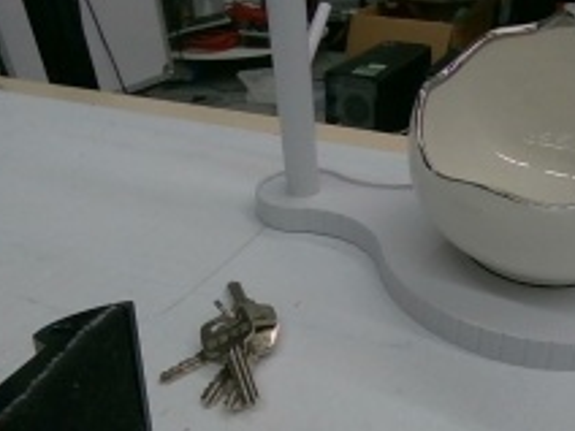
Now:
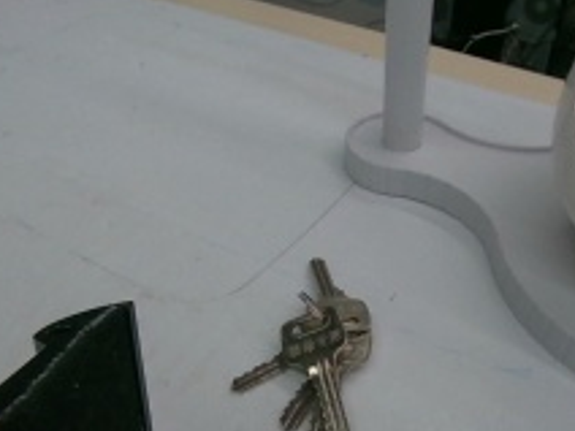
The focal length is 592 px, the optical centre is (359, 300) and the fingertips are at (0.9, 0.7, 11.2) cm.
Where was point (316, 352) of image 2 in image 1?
[229, 341]
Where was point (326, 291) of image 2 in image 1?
[239, 301]
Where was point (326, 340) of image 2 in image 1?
[238, 331]
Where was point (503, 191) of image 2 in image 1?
[386, 216]
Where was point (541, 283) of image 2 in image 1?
[417, 277]
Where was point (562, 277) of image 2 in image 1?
[435, 272]
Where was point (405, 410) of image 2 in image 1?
[307, 381]
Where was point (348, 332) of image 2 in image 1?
[256, 325]
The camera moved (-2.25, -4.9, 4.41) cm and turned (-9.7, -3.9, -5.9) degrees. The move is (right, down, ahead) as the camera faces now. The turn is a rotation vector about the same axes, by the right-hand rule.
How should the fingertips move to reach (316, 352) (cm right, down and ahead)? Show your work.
In image 1: (229, 341)
Lens distortion: small
With the camera's turn undone = (229, 341) rotated by (9.7, 3.9, 5.9) degrees = (272, 229)
Shift in y = 229 − 352 = -123 px
Pixels from centre = 229 − 300 = -71 px
Depth = (focal length × move down − pixels from centre × move ahead) ÷ shift = (592 × (-4.9) − (-71) × 4.41) ÷ (-123) = (-2900.8 − (-313.11)) ÷ (-123) = -2587.69 ÷ (-123) = 21.0 cm
Right of the camera = (x − centre x) × depth ÷ focal length = (316 − 359) × 21.0 ÷ 592 = -1.5 cm
Down from the camera = (y − centre y) × depth ÷ focal length = (352 − 300) × 21.0 ÷ 592 = 1.8 cm
Offset = (right, down, depth) − fingertips = (-1.5, 1.8, 21.0) − (0.9, 0.7, 11.2) = (-2.4, 1.1, 9.8) cm
Would closing now pinch that exact spot? no
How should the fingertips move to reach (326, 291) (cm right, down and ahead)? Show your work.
In image 1: (239, 301)
Lens distortion: small
With the camera's turn undone = (239, 301) rotated by (9.7, 3.9, 5.9) degrees = (285, 190)
Shift in y = 190 − 291 = -101 px
Pixels from centre = 190 − 300 = -110 px
Depth = (focal length × move down − pixels from centre × move ahead) ÷ shift = (592 × (-4.9) − (-110) × 4.41) ÷ (-101) = (-2900.8 − (-485.1)) ÷ (-101) = -2415.7 ÷ (-101) = 23.9 cm
Right of the camera = (x − centre x) × depth ÷ focal length = (326 − 359) × 23.9 ÷ 592 = -1.3 cm
Down from the camera = (y − centre y) × depth ÷ focal length = (291 − 300) × 23.9 ÷ 592 = -0.4 cm
Offset = (right, down, depth) − fingertips = (-1.3, -0.4, 23.9) − (0.9, 0.7, 11.2) = (-2.2, -1.1, 12.7) cm
Would closing now pinch that exact spot? no
